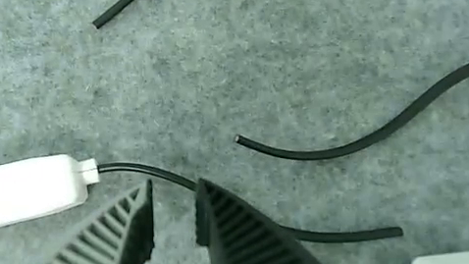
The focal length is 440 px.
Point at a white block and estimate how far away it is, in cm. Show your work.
Position in the image: (5, 191)
Opposite edges: (11, 163), (24, 220)
Size in the image = sqrt((24 - 11)**2 + (220 - 163)**2) = 58 px
True size ~ 2.2 cm
Depth = focal length * true size / size in the image = 440 * 2.2 / 58 = 16.7 cm
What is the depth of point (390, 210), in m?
0.189
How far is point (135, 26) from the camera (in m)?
0.208
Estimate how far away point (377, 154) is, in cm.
19.5
